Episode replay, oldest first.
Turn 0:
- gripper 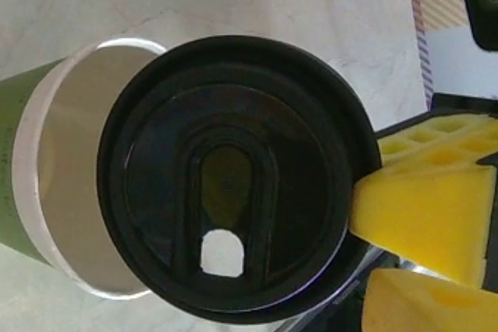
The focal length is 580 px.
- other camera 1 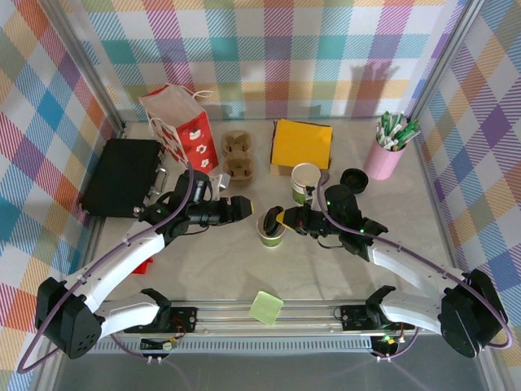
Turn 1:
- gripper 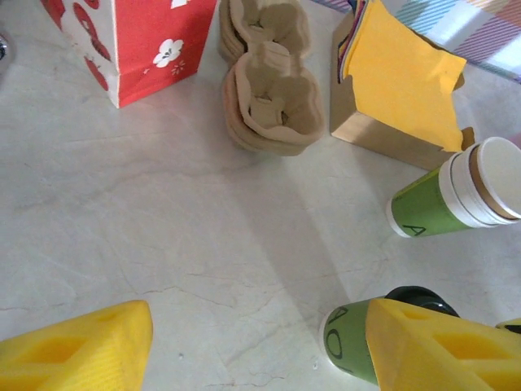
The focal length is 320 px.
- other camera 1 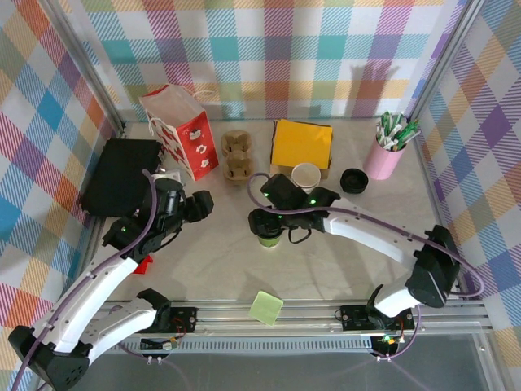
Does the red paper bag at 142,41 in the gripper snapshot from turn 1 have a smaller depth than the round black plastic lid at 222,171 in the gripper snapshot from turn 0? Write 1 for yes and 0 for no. 0
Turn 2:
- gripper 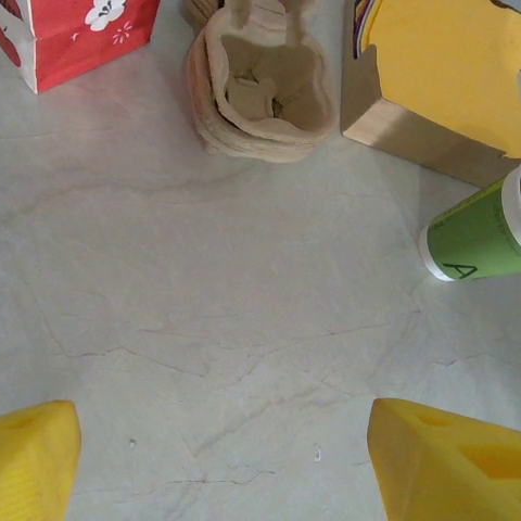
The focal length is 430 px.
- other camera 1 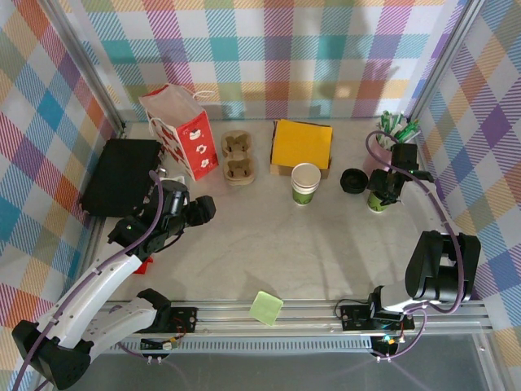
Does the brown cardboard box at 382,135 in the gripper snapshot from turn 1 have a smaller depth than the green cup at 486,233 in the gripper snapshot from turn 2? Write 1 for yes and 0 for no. 0
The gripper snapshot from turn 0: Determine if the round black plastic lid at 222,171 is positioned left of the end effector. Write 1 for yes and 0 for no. 0
